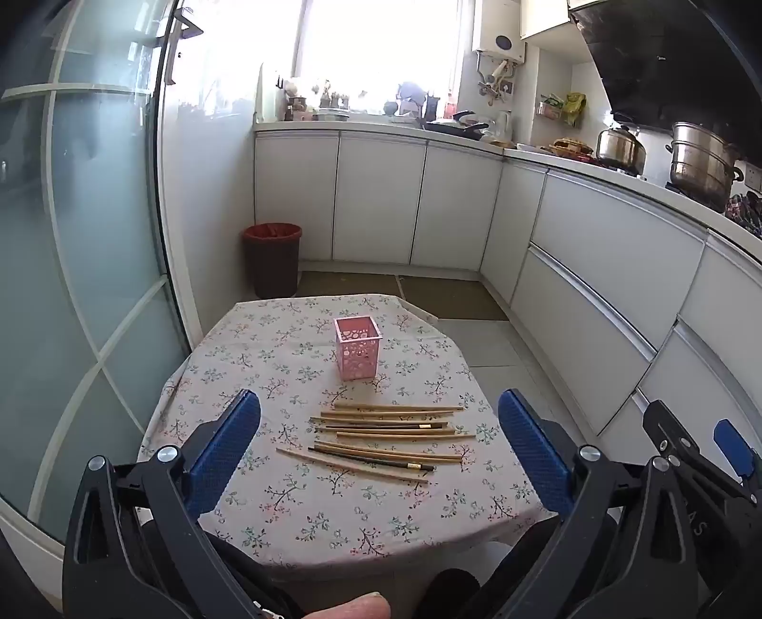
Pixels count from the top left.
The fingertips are 0.322 m off the table.
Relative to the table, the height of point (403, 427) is 0.000 m.
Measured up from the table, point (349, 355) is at 0.062 m.
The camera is 0.421 m above the table.
